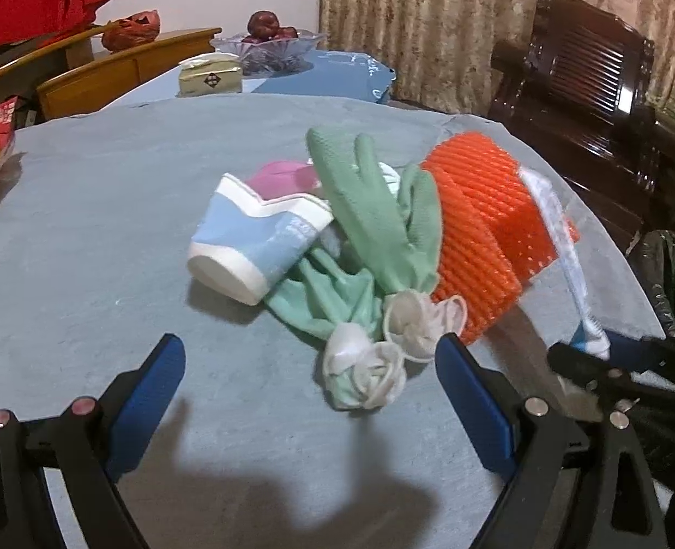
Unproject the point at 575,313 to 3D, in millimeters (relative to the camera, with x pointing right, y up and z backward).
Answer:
(186, -34, -212)

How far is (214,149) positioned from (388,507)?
388 mm

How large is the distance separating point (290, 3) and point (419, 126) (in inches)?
83.67

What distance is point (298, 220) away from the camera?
198 mm

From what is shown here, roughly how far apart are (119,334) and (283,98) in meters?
0.444

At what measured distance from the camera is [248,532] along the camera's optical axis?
0.118m

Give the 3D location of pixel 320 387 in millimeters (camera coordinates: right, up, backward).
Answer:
(-9, -62, -177)

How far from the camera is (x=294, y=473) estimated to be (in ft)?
0.468

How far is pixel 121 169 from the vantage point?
33.0 centimetres

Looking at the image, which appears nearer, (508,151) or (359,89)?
(508,151)

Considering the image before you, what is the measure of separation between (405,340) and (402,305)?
0.020 meters

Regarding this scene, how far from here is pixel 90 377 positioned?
0.525ft

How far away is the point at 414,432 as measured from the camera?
16.0cm

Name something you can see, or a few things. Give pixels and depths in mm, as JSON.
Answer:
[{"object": "pink scrap", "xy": [282, 178], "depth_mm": 240}, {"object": "grey-covered counter", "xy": [64, 230], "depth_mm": 251}, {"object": "blue-and-white cup", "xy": [254, 240], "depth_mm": 177}]

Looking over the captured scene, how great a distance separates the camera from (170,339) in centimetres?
10.1

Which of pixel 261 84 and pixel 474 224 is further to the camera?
pixel 261 84

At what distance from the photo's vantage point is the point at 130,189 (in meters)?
0.300

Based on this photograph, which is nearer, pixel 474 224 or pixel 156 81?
pixel 474 224
